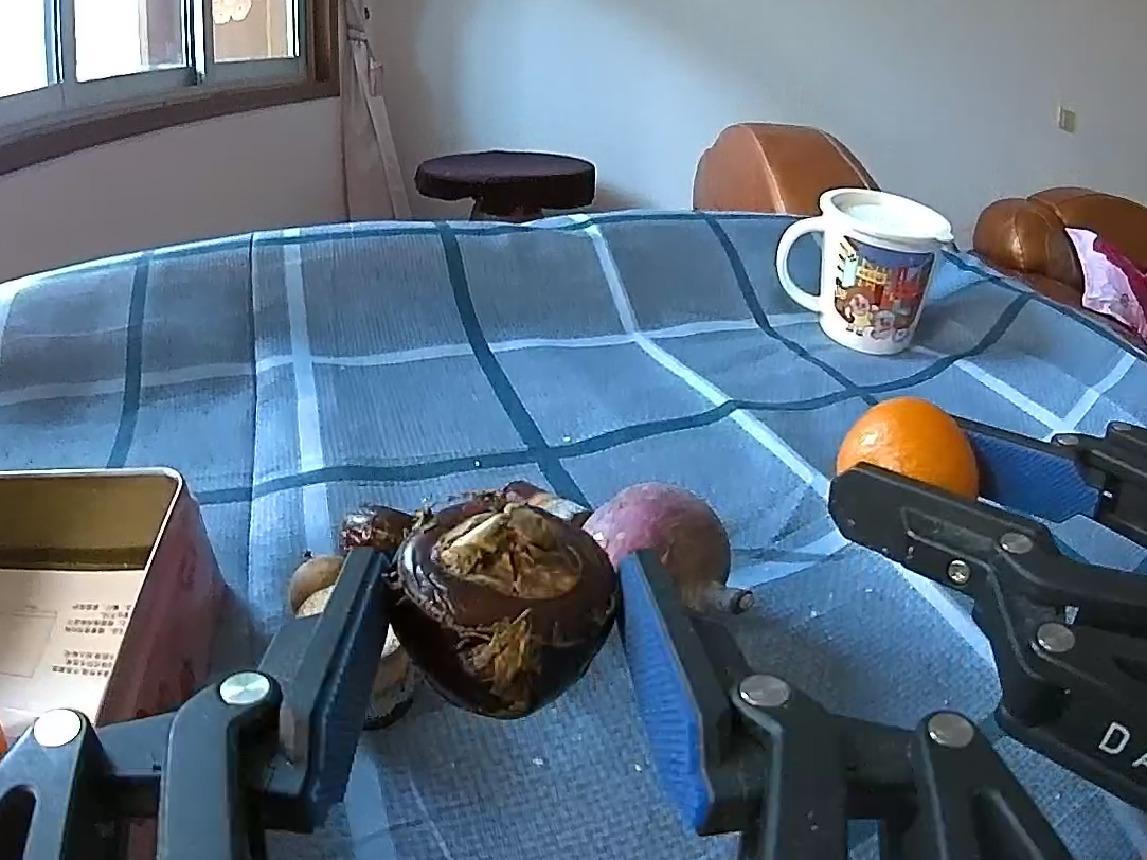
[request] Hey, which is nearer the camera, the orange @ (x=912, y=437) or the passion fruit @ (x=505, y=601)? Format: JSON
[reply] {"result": "passion fruit"}
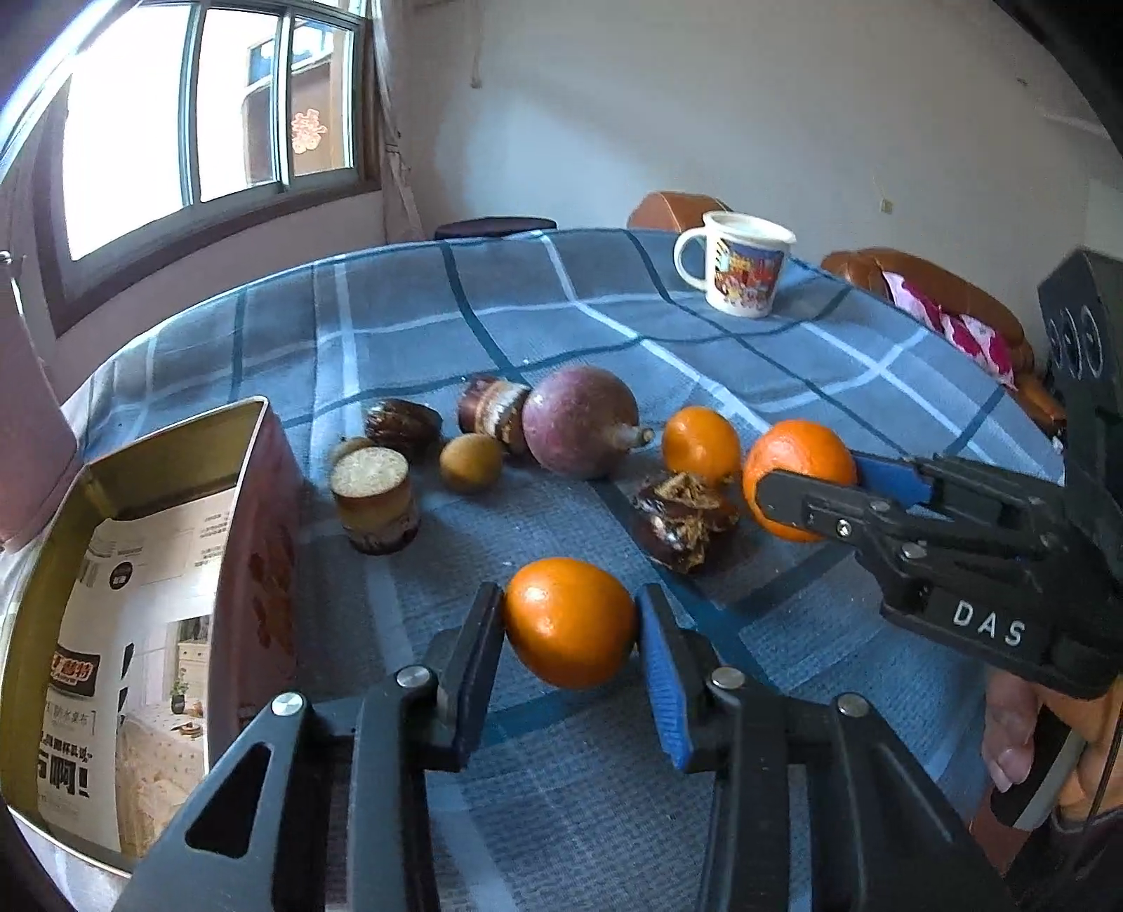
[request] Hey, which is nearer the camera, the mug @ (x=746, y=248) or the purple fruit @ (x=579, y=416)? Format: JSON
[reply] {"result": "purple fruit"}
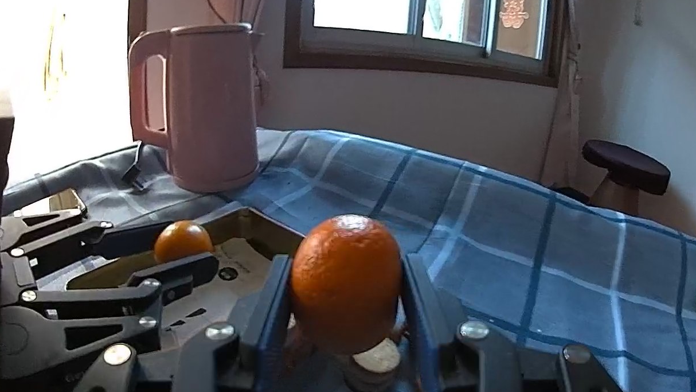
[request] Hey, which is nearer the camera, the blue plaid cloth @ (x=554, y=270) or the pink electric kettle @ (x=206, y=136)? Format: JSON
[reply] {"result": "blue plaid cloth"}
